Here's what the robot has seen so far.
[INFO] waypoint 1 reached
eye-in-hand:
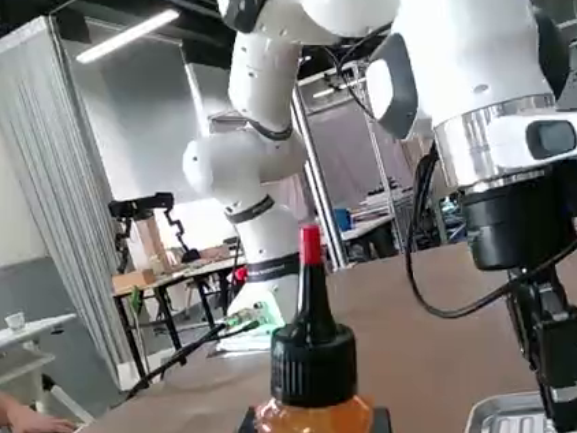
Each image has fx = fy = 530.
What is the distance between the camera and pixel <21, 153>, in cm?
394

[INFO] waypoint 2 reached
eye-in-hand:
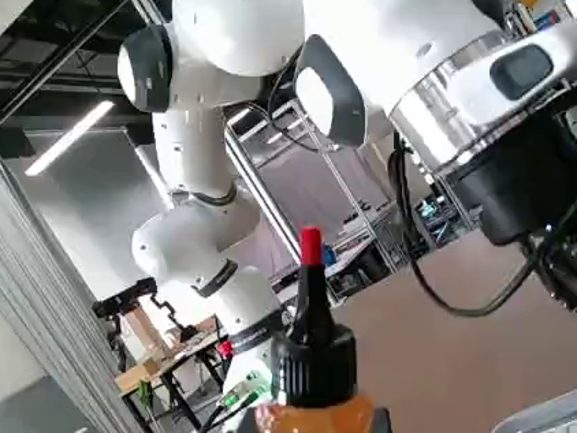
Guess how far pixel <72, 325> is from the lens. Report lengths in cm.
368

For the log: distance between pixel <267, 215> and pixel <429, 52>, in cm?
136

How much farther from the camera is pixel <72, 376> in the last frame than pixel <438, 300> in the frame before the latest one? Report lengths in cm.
284

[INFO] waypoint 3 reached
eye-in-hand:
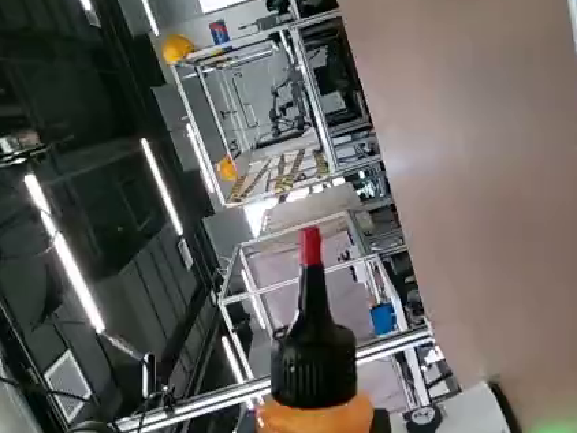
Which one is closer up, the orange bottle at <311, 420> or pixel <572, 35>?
orange bottle at <311, 420>

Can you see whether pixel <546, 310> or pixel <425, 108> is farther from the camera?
pixel <425, 108>

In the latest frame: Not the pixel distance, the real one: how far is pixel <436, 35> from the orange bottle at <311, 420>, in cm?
52

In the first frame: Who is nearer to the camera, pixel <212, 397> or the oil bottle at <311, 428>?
oil bottle at <311, 428>

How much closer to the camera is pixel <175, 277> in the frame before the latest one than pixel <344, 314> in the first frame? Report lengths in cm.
15

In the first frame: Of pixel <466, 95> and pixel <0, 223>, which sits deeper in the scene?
pixel <0, 223>

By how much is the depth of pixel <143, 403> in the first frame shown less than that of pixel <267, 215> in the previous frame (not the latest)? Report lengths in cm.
79

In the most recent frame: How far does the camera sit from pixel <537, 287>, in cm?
46

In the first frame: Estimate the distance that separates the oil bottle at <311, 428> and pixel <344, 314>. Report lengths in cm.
93

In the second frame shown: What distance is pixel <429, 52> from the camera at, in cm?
29

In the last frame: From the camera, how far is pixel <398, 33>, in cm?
73

